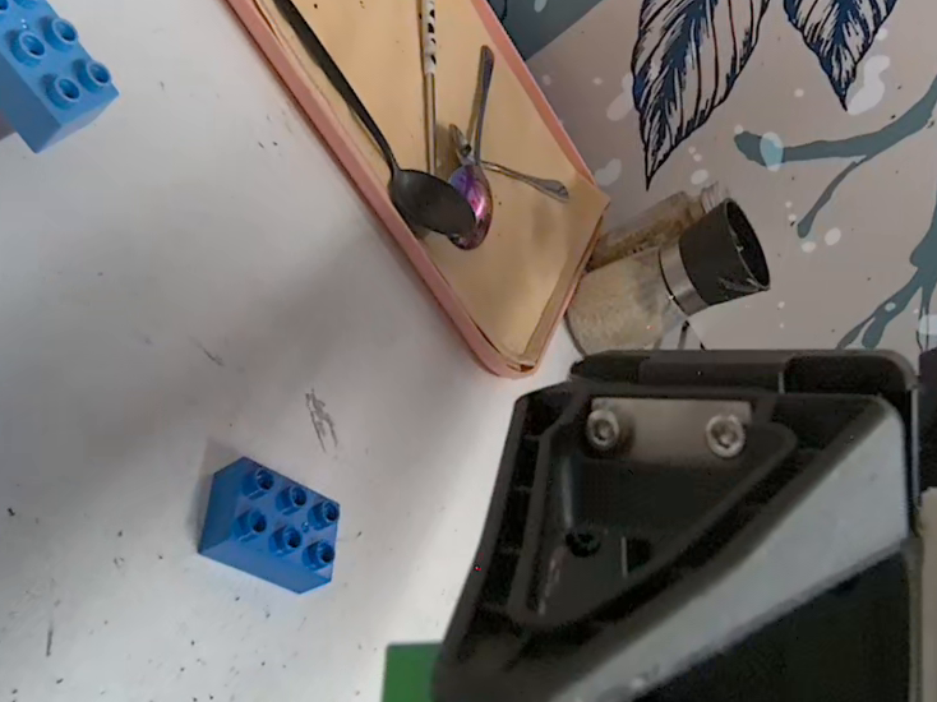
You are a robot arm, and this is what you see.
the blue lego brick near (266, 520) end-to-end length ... 2.0 in
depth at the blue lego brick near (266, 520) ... 12.4 in
